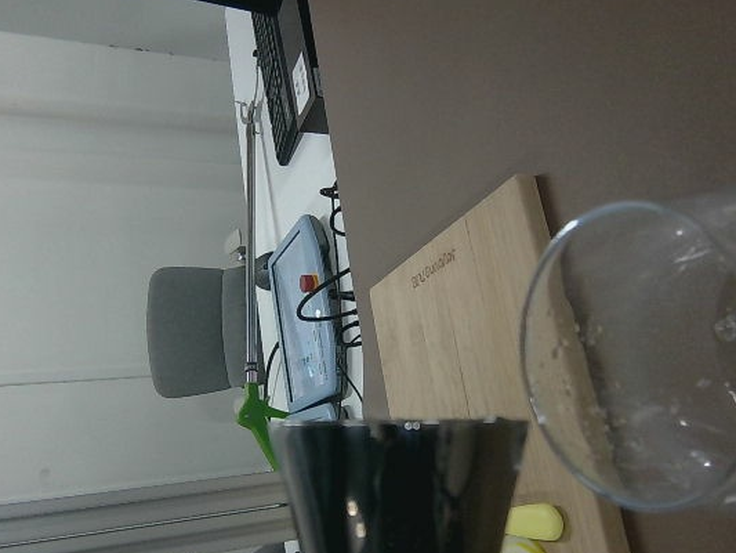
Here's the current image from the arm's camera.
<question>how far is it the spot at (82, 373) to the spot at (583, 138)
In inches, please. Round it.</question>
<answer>~90 inches.</answer>
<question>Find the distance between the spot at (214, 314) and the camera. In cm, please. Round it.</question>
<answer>~213 centimetres.</answer>
